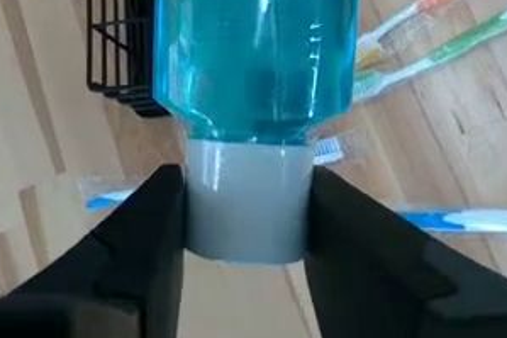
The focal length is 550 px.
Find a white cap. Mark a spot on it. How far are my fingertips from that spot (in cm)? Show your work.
Where the fingertips would meet: at (243, 188), depth ≈ 10.9 cm
White cap: at (248, 179), depth ≈ 8.8 cm
Forward = object depth − fingertip depth = 8.8 − 10.9 = -2.1 cm
Right of the fingertips ≈ -0.1 cm
Down from the fingertips ≈ -0.5 cm
Straight-line distance = √(forward² + right² + down²) = √((-2.1)² + (-0.1)² + (-0.5)²) = 2.2 cm
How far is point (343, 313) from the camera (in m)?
0.080
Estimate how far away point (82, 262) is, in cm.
6.7
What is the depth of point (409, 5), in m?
0.373
